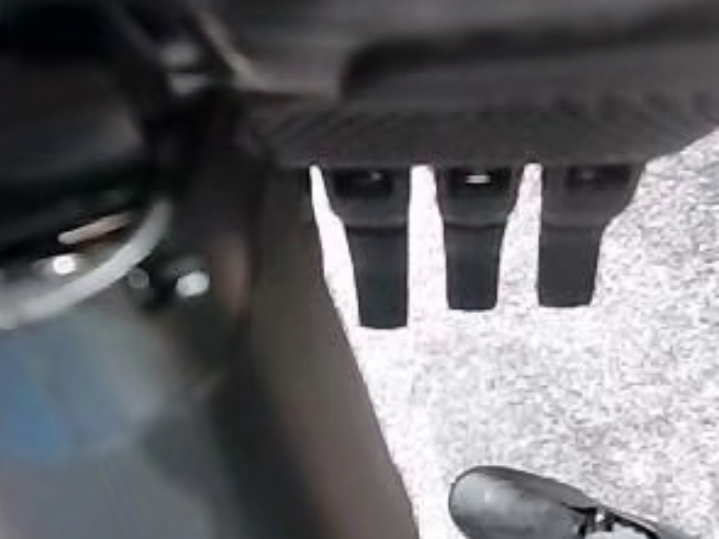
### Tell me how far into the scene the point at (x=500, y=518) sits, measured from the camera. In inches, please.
21.3 inches

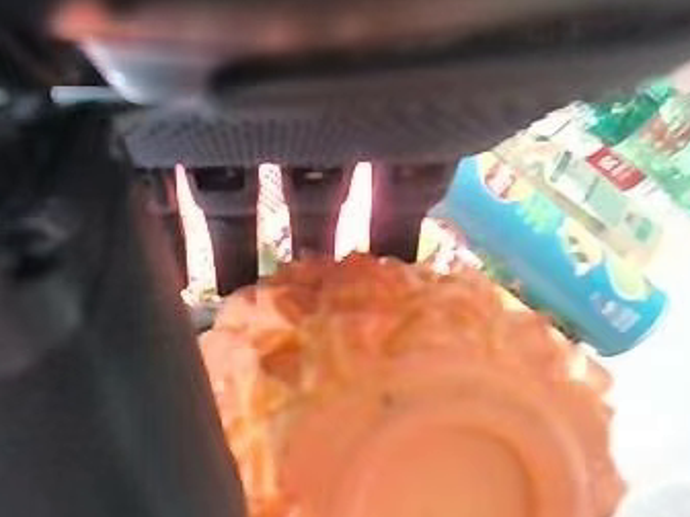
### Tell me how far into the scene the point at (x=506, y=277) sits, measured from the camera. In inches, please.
17.8 inches

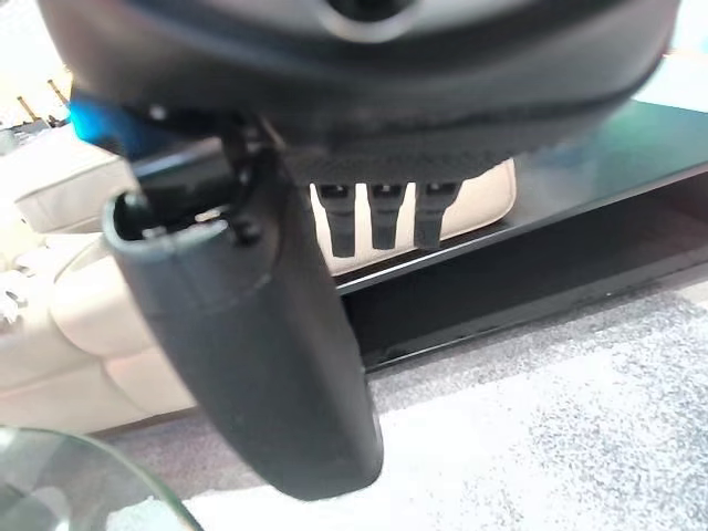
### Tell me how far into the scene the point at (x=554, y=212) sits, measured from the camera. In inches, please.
17.7 inches

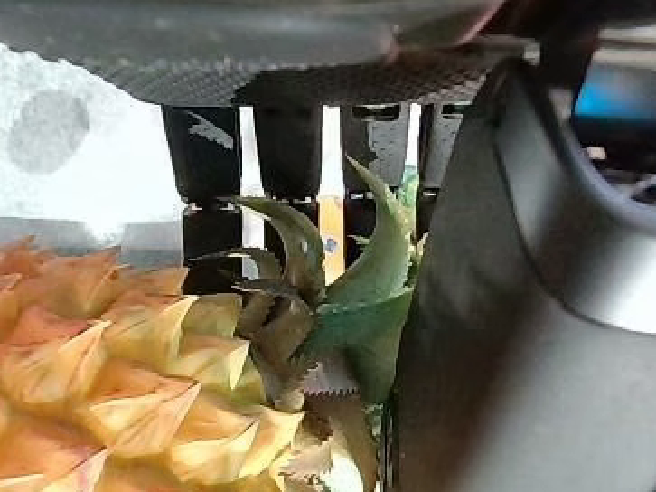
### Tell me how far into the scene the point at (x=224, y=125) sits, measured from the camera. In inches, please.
5.1 inches

